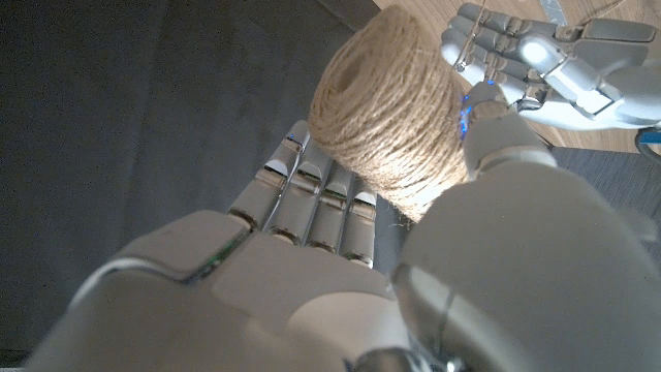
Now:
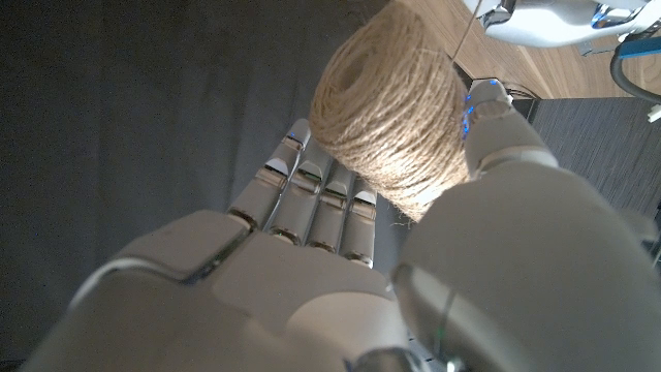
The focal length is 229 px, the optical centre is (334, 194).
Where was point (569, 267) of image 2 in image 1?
on the gripper
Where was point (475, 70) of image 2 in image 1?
hidden
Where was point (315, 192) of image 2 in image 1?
moved
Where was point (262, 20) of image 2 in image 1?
[295, 58]
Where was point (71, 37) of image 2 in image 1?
[128, 65]
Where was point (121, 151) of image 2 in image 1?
[154, 165]
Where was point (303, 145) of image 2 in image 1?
moved
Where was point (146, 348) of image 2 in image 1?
on the gripper
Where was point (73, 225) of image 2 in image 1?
[101, 231]
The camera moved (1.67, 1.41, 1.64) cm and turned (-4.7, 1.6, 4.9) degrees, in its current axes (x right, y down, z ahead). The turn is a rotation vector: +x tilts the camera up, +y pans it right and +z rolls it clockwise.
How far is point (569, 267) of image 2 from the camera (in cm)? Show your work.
Match in image 1: it moves with the camera, so can't triangulate
Depth ≈ 4.1 cm
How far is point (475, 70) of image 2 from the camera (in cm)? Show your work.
Match in image 1: hidden, so can't triangulate
Depth ≈ 69.4 cm
